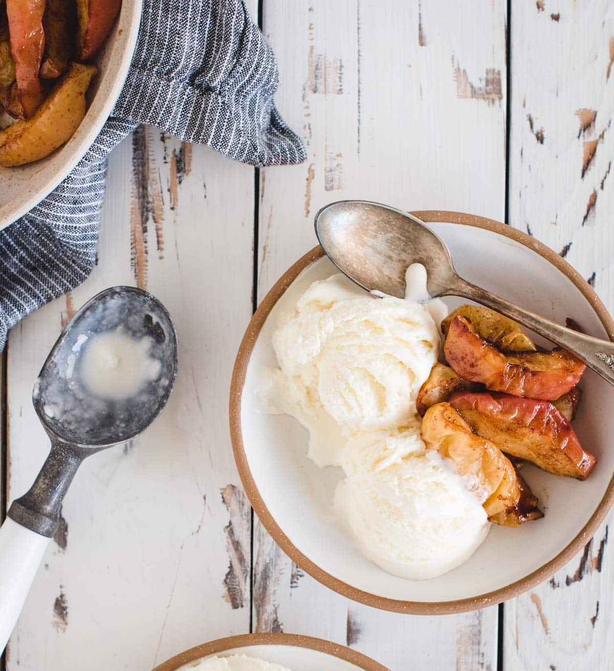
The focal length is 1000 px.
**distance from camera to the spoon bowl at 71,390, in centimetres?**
43.4 centimeters.

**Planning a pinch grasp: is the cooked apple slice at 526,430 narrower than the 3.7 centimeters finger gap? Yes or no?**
Yes.

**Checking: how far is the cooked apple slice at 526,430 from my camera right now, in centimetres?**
39.7 centimeters.

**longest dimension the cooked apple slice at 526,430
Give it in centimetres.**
6.3 centimeters.

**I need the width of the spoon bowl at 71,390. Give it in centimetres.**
5.4 centimeters.

